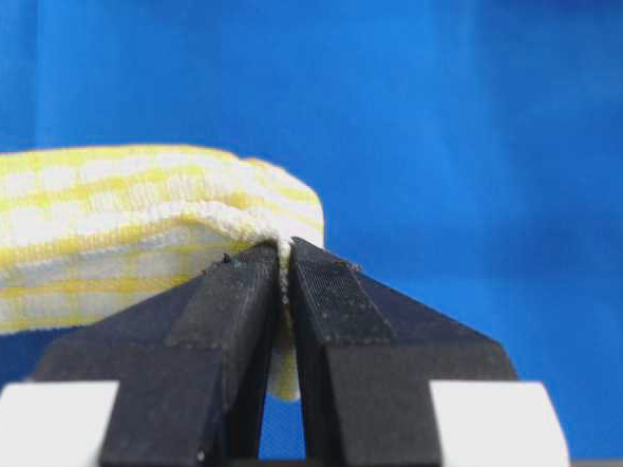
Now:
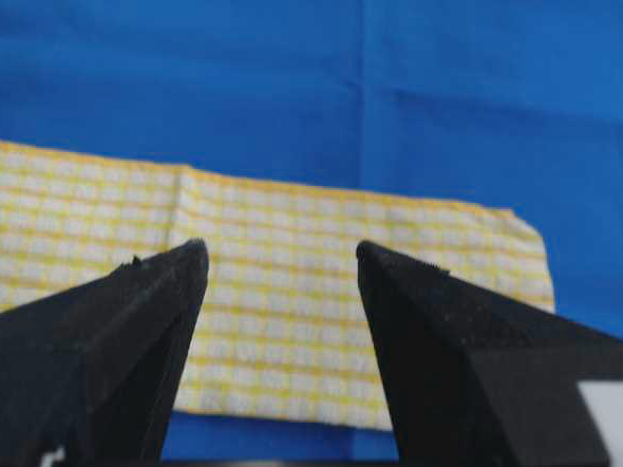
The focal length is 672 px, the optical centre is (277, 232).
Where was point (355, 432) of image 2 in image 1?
out of view
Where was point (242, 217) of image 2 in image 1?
out of view
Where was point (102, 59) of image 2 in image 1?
out of view
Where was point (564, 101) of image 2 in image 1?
out of view
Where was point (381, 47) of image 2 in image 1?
out of view
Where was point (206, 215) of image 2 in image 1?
out of view
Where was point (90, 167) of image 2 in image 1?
out of view
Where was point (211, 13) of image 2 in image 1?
out of view
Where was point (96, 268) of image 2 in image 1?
out of view
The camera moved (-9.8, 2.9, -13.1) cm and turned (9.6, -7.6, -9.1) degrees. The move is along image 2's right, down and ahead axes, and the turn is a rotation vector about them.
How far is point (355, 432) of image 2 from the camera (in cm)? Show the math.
In image 1: out of view, so can't triangulate
Depth by eye ≈ 30.4 cm
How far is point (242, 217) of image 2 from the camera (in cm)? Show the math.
In image 1: out of view, so can't triangulate
Depth by eye ≈ 35.8 cm
